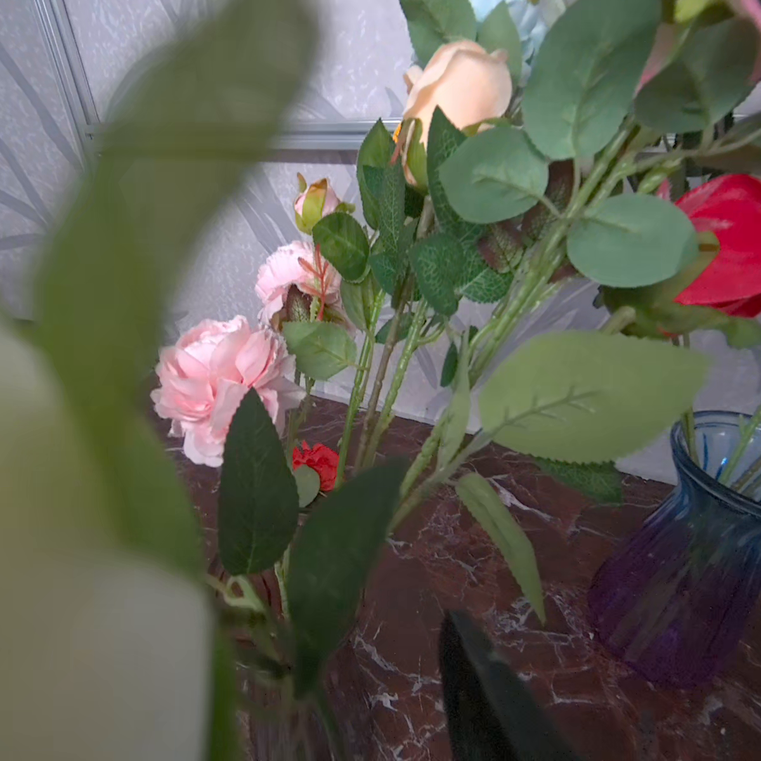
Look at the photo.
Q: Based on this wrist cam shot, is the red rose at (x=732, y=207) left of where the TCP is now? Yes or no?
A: no
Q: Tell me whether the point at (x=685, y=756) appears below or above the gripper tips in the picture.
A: below
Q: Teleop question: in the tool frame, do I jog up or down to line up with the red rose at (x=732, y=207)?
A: up
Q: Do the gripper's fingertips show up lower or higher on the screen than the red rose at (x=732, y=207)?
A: lower
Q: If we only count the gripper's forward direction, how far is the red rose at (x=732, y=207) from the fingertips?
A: 13.3 cm
